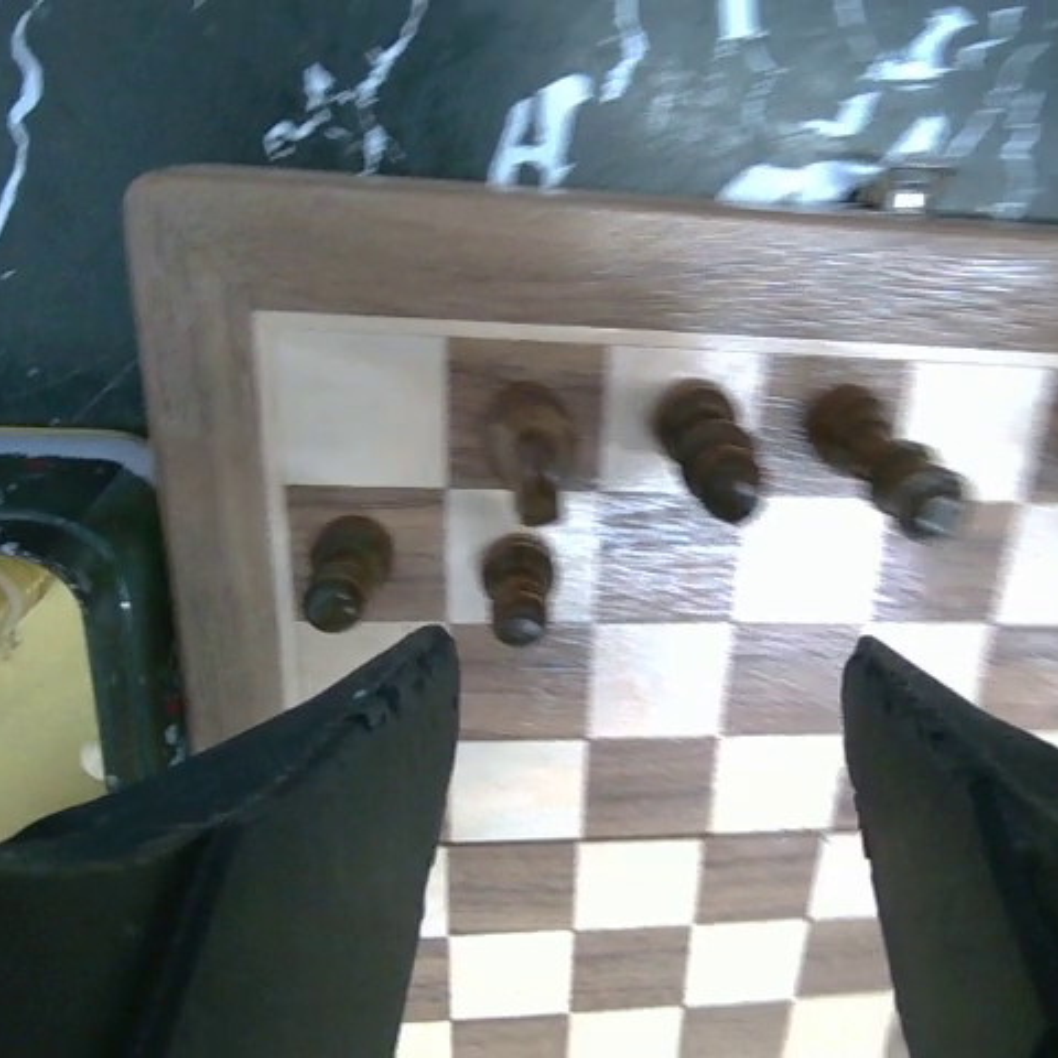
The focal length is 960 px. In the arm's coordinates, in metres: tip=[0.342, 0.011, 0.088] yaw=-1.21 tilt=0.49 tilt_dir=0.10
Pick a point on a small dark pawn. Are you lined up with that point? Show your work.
Small dark pawn: pixel (519, 563)
Where the gripper would land: (616, 526)
Gap right in the picture ~ -0.020 m
Gap up in the picture ~ -0.002 m
Picture right, in the arm's axes = (cos(yaw), sin(yaw)) = (cos(-1.21), sin(-1.21)) = (0.353, -0.936)
Picture up, in the arm's axes = (-sin(yaw), cos(yaw)) = (0.936, 0.353)
Move = gap right * picture right + gap up * picture up = -0.020 * (0.353, -0.936) + (-0.002) * (0.936, 0.353) = (-0.009, 0.018) m
Target = tip + move = (0.342, 0.011) + (-0.009, 0.018) = (0.333, 0.029) m
Distance to move = sqrt((-0.009)**2 + 0.018**2) = 0.02012 m
Lined up (within 0.02 m)? 0.02012 >= 0.02, so no
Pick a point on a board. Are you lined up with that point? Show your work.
Board: pixel (649, 893)
Where the gripper would land: (616, 526)
Gap right in the picture ~ 0.006 m
Gap up in the picture ~ -0.100 m
Picture right, in the arm's axes = (cos(yaw), sin(yaw)) = (cos(-1.21), sin(-1.21)) = (0.353, -0.936)
Picture up, in the arm's axes = (-sin(yaw), cos(yaw)) = (0.936, 0.353)
Move = gap right * picture right + gap up * picture up = 0.006 * (0.353, -0.936) + (-0.100) * (0.936, 0.353) = (-0.091, -0.041) m
Target = tip + move = (0.342, 0.011) + (-0.091, -0.041) = (0.251, -0.030) m
Distance to move = sqrt((-0.091)**2 + (-0.041)**2) = 0.100 m
Lined up (within 0.02 m)? 0.100 >= 0.02, so no
